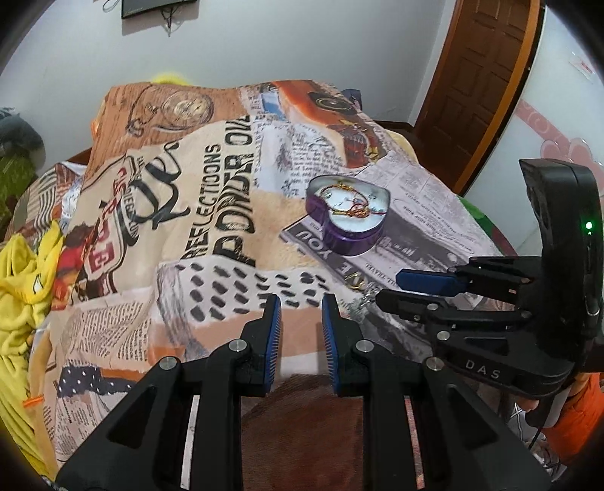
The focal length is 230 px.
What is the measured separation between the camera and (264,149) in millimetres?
296

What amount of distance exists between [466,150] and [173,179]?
2.00m

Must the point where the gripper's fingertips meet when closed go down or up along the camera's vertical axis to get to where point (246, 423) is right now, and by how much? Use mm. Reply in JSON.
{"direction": "down", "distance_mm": 70}

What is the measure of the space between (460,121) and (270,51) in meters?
1.52

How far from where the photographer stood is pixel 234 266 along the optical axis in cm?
17.4

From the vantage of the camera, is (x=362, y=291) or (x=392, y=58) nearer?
(x=362, y=291)

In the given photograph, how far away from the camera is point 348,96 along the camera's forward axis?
1.24 metres

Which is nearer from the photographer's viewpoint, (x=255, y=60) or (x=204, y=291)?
(x=204, y=291)

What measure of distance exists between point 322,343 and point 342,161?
0.931 ft

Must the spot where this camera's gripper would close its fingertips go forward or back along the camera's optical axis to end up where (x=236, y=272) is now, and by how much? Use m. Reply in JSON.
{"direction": "forward", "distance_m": 0.042}

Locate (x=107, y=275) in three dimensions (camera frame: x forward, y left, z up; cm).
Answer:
(17.3, 19.9, -3.3)

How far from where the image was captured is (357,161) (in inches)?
14.33

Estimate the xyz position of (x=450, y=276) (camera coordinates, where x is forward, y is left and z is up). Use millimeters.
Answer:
(145, -109, -24)

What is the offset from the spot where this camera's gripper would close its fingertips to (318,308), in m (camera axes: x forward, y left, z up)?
(0.044, -0.013, -0.015)

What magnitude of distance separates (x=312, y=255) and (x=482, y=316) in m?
0.16

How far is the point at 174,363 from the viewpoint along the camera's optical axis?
0.06 m

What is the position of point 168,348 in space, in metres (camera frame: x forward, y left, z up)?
(0.114, 0.081, -0.064)

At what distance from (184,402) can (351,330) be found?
71 mm

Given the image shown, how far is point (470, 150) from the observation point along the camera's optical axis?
4.544ft

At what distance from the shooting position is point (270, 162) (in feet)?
0.91

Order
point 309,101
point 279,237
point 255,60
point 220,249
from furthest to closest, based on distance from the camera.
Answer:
point 255,60
point 309,101
point 279,237
point 220,249

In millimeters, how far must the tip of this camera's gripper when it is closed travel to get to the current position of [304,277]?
70

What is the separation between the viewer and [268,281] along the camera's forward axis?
188 mm

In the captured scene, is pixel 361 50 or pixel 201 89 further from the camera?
pixel 361 50

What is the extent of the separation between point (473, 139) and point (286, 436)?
2.05 m

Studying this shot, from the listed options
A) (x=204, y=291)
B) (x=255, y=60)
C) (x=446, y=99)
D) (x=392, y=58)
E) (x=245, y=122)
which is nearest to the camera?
(x=204, y=291)

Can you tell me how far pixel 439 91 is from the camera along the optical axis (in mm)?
1416
